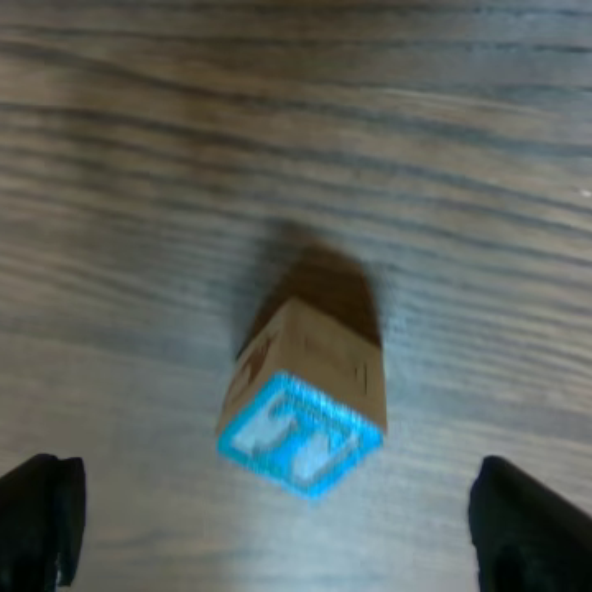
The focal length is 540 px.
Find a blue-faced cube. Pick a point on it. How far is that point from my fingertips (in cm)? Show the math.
Where the fingertips would meet: pixel (251, 486), depth ≈ 9.5 cm
Blue-faced cube: pixel (305, 408), depth ≈ 11.4 cm
Ahead = object depth − fingertip depth = 11.4 − 9.5 = 1.9 cm
Right of the fingertips ≈ 1.1 cm
Down from the fingertips ≈ -1.0 cm
Distance = √(ahead² + right² + down²) = √(1.9² + 1.1² + (-1.0)²) = 2.4 cm
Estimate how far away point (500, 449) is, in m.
0.152
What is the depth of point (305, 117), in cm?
11.2
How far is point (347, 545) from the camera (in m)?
0.186
